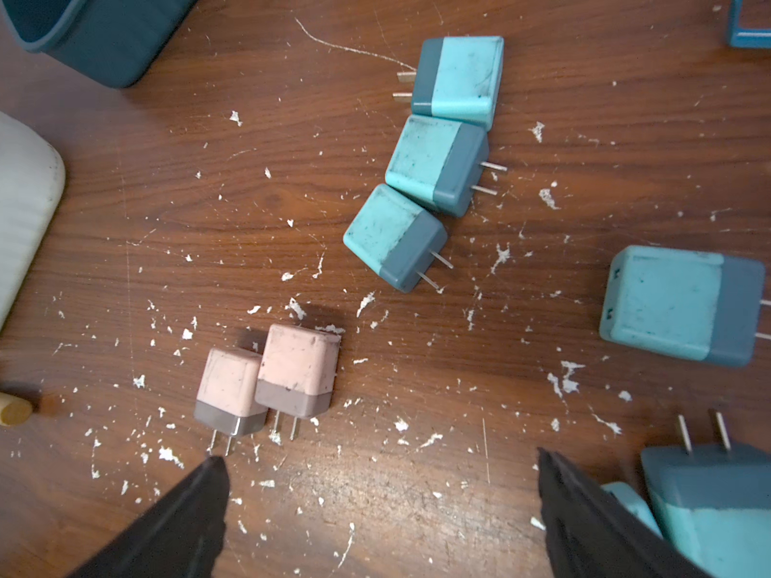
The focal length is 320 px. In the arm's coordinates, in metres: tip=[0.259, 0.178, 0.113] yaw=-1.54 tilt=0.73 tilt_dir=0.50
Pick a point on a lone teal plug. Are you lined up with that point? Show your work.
Lone teal plug: at (685, 305)
Going straight down, the gripper lands at: (435, 415)
Gap right in the picture ≈ 0.109 m
Gap up in the picture ≈ 0.052 m
Picture right, in the arm's axes = (cos(yaw), sin(yaw)) = (cos(-1.54), sin(-1.54)) = (0.031, -1.000)
Picture up, in the arm's axes = (-sin(yaw), cos(yaw)) = (1.000, 0.031)
Move = gap right × picture right + gap up × picture up = 0.109 × (0.031, -1.000) + 0.052 × (1.000, 0.031) = (0.055, -0.107) m
Target = tip + move = (0.259, 0.178) + (0.055, -0.107) = (0.314, 0.071) m
Length of the move = √(0.055² + (-0.107)²) = 0.120 m
Lined up (within 0.02 m)? 0.120 ≥ 0.02, so no
